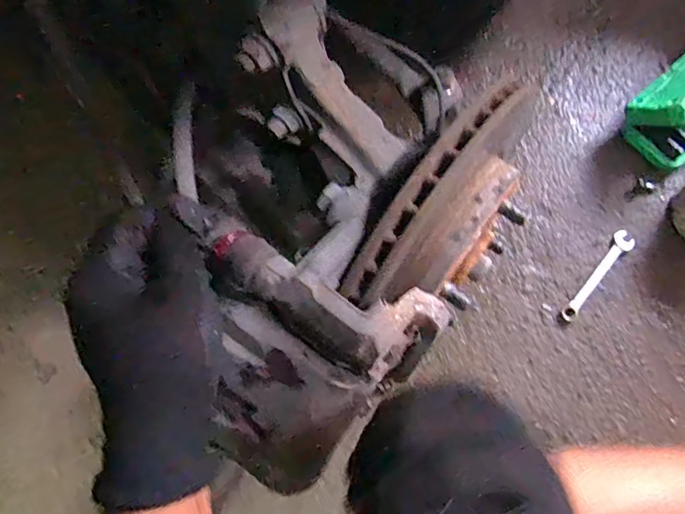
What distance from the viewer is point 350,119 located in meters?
0.298

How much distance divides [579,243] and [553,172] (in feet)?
0.354

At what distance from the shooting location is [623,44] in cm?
71.7

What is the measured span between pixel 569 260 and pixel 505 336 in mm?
135

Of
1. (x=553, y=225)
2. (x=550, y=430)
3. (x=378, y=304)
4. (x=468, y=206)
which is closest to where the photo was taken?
(x=378, y=304)

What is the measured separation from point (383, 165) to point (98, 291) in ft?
0.544

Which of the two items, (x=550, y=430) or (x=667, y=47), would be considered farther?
(x=667, y=47)

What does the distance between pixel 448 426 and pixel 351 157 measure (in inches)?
6.55

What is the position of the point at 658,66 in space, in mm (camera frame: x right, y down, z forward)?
(478, -289, 708)

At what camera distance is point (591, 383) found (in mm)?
619

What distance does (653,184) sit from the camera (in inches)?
26.22

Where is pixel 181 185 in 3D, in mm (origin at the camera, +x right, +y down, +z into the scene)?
(-93, -44, 311)

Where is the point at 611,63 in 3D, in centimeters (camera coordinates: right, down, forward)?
(41.4, -29.7, 72.5)

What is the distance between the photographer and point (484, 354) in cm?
64.1

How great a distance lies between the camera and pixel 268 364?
0.276 metres

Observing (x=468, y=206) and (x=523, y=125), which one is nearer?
(x=468, y=206)

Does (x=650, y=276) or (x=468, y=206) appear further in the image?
(x=650, y=276)

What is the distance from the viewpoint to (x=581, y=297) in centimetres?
64.4

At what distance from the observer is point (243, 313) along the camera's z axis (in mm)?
281

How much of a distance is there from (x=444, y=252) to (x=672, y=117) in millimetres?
510

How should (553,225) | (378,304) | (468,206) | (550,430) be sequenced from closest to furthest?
1. (378,304)
2. (468,206)
3. (550,430)
4. (553,225)

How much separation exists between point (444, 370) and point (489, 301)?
0.106 metres

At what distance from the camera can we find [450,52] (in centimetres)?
73.5
